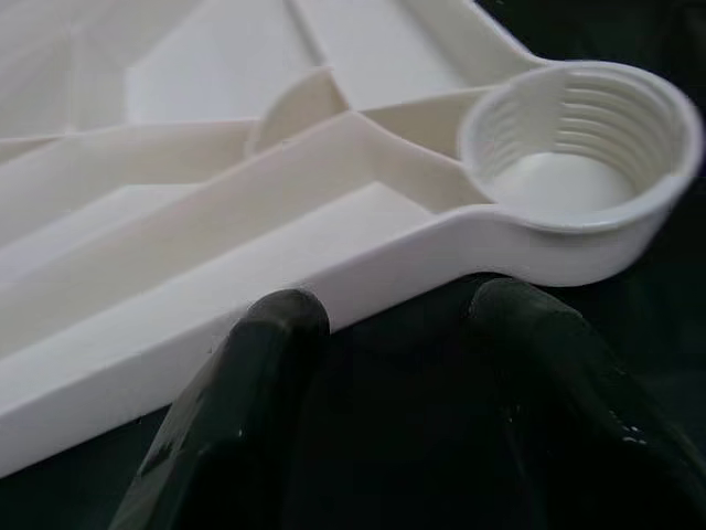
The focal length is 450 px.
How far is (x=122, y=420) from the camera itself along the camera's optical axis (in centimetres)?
13.9

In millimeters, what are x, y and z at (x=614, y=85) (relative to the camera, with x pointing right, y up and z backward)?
(68, 48, -120)

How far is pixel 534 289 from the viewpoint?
88 millimetres

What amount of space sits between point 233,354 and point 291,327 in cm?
1.2

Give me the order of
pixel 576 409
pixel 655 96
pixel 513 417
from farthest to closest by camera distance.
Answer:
1. pixel 655 96
2. pixel 513 417
3. pixel 576 409

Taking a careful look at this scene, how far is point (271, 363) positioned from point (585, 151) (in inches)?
4.71

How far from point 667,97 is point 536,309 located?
7.4 cm

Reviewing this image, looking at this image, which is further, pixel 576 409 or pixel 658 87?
pixel 658 87

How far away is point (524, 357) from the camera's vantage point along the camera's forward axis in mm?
69

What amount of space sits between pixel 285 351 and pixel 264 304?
0.014 metres

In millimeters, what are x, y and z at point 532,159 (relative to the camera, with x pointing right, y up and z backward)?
(55, 34, -144)

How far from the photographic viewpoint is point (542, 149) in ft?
0.470

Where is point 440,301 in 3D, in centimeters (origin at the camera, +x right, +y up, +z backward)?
(2.3, -1.0, -12.6)

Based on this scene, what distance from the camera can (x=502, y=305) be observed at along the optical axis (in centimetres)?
8.5

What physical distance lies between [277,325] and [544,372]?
4.2cm

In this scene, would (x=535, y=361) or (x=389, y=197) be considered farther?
(x=389, y=197)

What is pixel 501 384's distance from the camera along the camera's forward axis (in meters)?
0.087

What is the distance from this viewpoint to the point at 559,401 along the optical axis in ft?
0.201

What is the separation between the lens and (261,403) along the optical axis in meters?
0.062

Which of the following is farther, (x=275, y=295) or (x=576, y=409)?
(x=275, y=295)

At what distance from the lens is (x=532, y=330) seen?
0.071 m

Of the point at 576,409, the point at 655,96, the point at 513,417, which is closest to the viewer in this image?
the point at 576,409

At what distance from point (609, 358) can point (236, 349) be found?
55mm
